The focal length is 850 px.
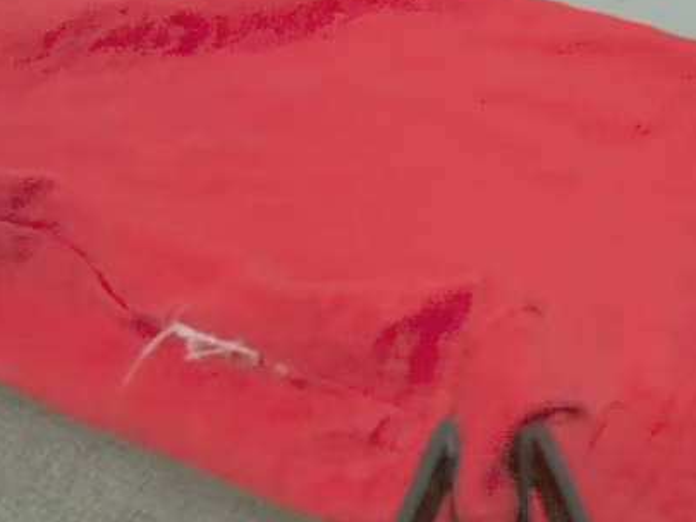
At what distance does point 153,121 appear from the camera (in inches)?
11.67

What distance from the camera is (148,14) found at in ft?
1.116

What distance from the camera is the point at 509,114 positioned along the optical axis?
28.9cm

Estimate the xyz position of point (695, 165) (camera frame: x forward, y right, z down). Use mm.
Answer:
(262, 110, -31)

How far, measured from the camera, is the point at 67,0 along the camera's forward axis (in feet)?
1.137

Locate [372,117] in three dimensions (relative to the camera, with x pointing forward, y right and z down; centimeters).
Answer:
(29.2, 0.9, -4.7)

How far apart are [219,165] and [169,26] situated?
3.51 inches

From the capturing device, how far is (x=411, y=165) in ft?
0.880

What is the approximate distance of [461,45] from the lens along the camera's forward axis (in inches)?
12.89

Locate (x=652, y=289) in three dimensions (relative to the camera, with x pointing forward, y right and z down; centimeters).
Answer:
(22.0, 8.2, 0.7)

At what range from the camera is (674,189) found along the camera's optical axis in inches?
10.00

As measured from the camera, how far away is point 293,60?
32.6 centimetres

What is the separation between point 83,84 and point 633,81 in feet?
0.626

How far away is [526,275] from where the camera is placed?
0.226m
